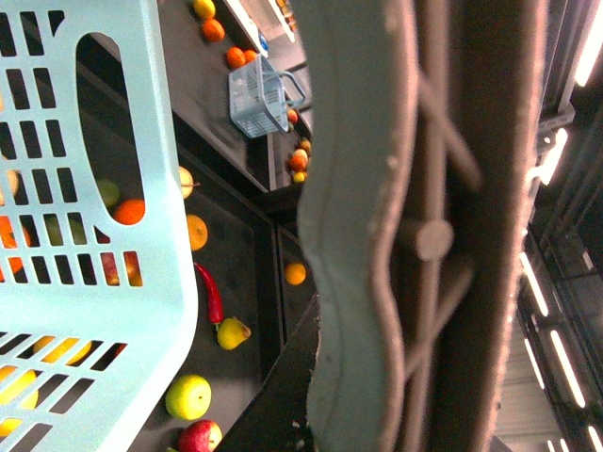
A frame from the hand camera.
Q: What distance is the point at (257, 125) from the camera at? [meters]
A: About 1.342 m.
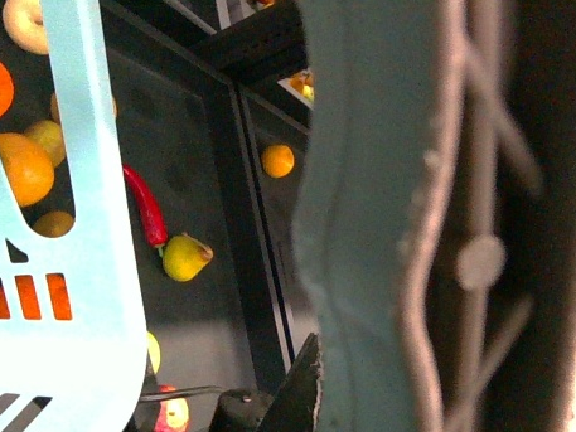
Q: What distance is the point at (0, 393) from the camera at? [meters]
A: About 0.234 m.
